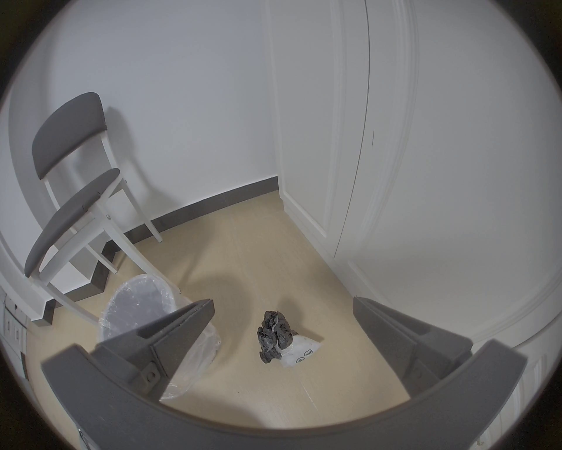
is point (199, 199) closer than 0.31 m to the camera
no
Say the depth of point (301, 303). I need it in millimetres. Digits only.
443
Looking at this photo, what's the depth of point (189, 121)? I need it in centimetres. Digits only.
51.1
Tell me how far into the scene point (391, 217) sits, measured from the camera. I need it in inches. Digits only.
8.6
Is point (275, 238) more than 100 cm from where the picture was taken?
no
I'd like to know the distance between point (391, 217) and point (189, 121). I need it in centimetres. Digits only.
78.2
